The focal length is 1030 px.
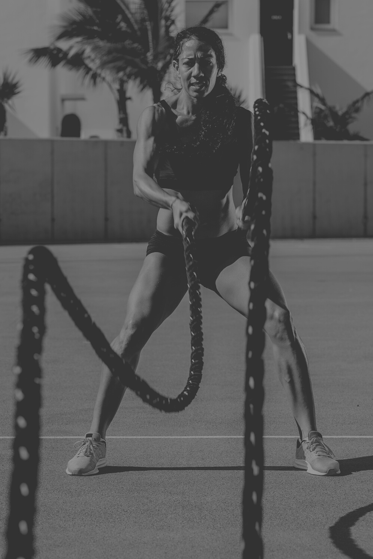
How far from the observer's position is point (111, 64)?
2372 cm

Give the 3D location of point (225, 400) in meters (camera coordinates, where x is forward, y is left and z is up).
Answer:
(6.09, -0.23, -0.72)

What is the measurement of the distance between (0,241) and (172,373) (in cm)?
1650

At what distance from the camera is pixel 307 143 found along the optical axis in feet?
78.8

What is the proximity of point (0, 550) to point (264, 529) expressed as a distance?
0.94m

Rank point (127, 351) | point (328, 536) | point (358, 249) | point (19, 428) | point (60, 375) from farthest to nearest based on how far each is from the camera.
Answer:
1. point (358, 249)
2. point (60, 375)
3. point (127, 351)
4. point (328, 536)
5. point (19, 428)

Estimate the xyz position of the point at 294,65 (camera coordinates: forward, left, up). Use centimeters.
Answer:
(2881, -302, 599)

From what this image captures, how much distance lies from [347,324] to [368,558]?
20.5 feet

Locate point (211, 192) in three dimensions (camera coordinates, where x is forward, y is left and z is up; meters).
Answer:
(4.60, -0.11, 0.39)

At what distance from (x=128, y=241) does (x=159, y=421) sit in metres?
17.9

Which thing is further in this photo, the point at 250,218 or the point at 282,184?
the point at 282,184

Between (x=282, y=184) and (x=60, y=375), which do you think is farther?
(x=282, y=184)

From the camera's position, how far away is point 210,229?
461cm

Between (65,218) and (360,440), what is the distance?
60.8 feet

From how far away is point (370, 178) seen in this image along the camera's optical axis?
79.4ft

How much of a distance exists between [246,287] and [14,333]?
4936 millimetres

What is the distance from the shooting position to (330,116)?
25.5 metres

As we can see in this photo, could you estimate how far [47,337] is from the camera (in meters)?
8.83

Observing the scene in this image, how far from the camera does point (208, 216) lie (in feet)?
15.1

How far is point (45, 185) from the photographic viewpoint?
23.0 m

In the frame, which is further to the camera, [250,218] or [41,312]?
[250,218]

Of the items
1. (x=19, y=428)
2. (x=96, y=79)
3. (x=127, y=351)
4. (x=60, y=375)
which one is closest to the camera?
(x=19, y=428)

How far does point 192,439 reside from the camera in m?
5.17
